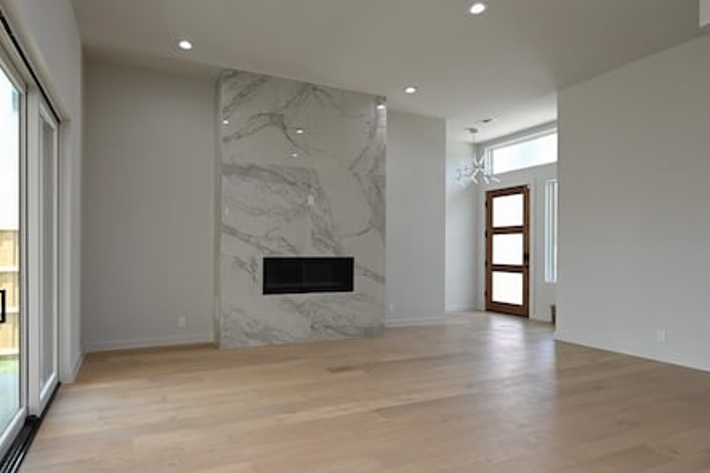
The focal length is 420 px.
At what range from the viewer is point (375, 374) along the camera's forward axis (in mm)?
3968

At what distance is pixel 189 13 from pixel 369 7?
1567 mm

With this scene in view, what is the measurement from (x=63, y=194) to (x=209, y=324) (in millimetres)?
2337

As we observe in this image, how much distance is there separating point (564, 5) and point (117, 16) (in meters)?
3.85

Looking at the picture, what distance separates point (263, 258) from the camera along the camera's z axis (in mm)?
5086

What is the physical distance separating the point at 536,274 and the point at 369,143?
12.7 feet

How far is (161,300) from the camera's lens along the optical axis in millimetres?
4784

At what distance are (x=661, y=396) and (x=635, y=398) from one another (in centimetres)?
24

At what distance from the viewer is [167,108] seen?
16.0 feet

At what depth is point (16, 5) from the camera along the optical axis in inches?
68.5

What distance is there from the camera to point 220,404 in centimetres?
303

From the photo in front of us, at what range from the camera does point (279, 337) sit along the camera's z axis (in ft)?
16.8

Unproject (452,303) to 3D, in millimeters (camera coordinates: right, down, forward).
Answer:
(1820, 1311, 8405)

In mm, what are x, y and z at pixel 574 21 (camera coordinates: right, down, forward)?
(1935, -1923, 4106)

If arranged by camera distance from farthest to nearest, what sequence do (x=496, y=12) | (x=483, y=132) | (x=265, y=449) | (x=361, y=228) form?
(x=483, y=132) > (x=361, y=228) > (x=496, y=12) > (x=265, y=449)

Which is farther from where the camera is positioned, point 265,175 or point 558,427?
point 265,175

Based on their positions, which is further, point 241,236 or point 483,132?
point 483,132

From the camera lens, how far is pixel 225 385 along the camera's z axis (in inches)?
136

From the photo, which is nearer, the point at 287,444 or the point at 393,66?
the point at 287,444

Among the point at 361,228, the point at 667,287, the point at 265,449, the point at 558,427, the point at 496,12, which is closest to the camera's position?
the point at 265,449

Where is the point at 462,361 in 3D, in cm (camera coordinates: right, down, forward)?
(108, 130, 453)

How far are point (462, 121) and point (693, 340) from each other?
4.29 meters

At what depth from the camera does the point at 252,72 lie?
16.4 feet
